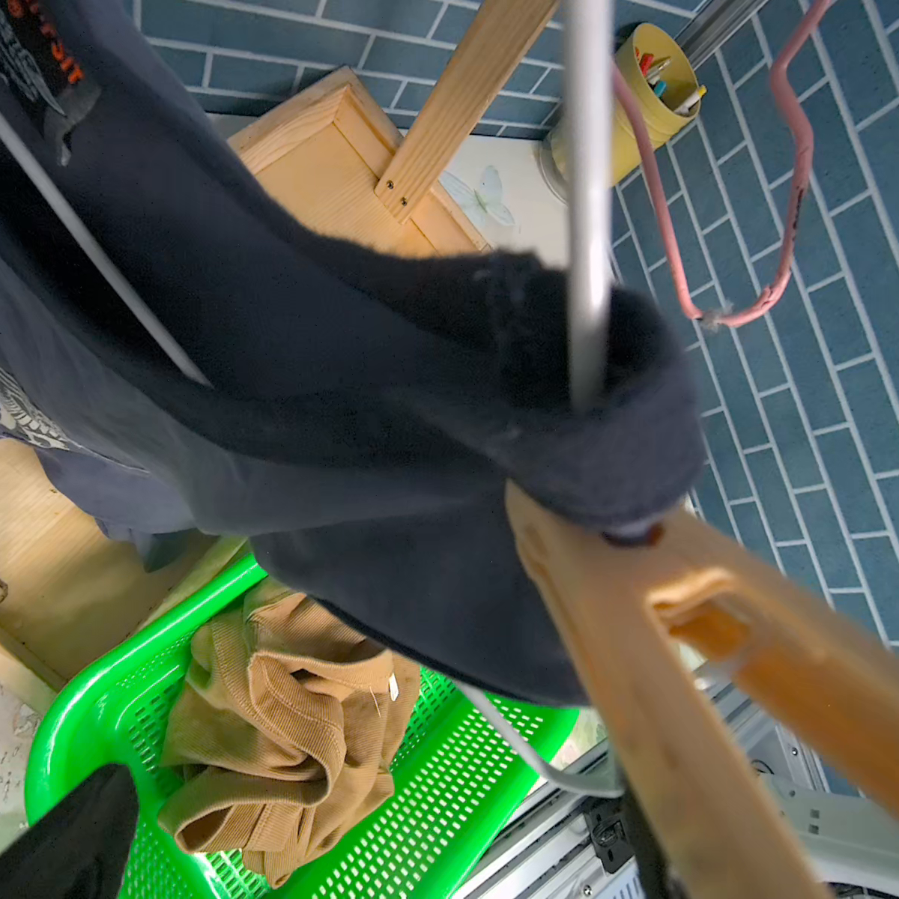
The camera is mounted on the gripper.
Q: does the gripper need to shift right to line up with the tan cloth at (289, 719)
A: no
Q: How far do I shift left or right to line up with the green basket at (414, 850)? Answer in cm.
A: 3.0 right
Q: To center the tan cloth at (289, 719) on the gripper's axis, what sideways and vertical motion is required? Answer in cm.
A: 5.6 left, then 18.9 down
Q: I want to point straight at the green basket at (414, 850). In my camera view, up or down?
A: down
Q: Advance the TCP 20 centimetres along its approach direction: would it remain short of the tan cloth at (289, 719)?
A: no
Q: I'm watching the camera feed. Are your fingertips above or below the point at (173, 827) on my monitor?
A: above
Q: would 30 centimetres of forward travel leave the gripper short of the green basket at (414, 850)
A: no
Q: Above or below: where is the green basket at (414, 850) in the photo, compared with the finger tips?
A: below
